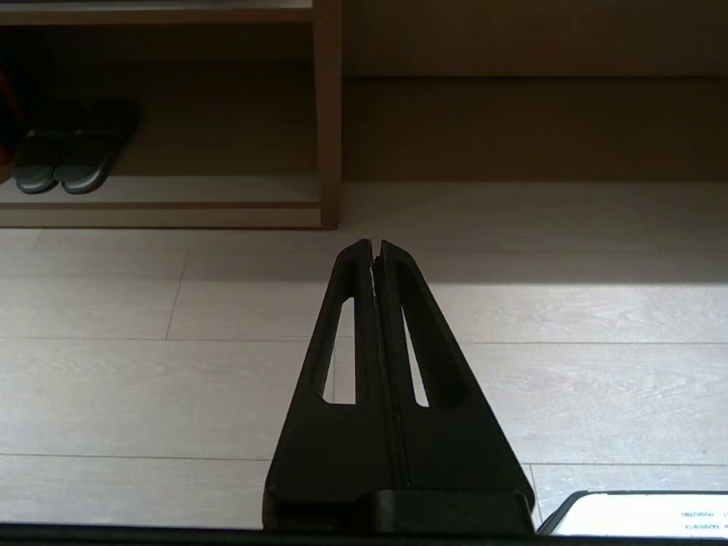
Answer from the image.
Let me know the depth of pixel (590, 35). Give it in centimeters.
121.3 cm
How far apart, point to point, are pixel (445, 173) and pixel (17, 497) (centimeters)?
94.8 cm
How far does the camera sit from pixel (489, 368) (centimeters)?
80.5 cm
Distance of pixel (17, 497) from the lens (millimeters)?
653 mm
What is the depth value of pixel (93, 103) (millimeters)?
1031 mm
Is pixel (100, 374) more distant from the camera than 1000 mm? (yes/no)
no
